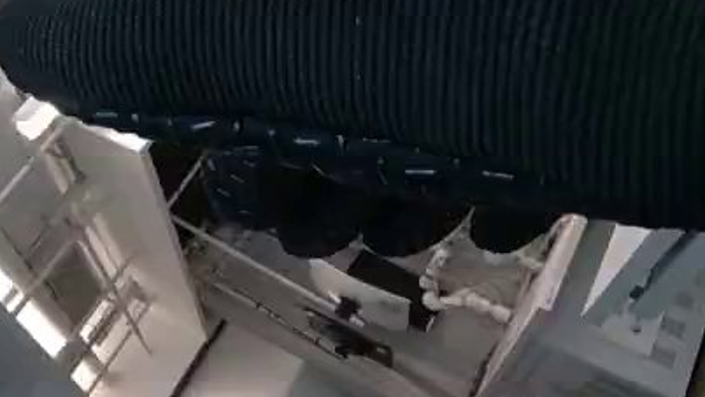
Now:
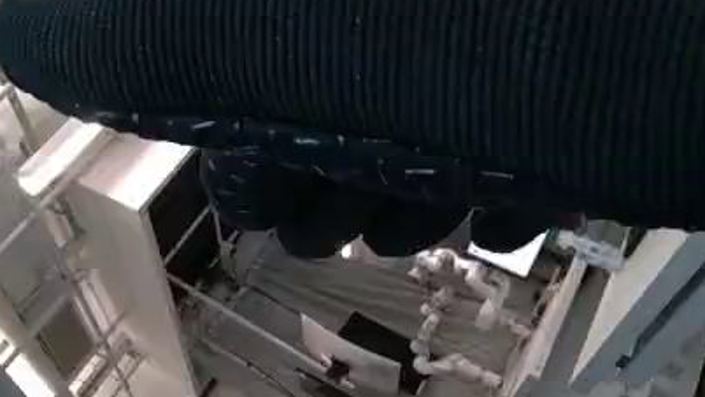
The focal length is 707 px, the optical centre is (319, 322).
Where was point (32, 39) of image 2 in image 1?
on the gripper
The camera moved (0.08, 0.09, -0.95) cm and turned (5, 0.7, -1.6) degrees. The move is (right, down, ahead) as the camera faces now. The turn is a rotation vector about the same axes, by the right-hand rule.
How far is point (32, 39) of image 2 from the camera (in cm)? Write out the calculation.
Match in image 1: it moves with the camera, so can't triangulate
Depth: about 9.1 cm
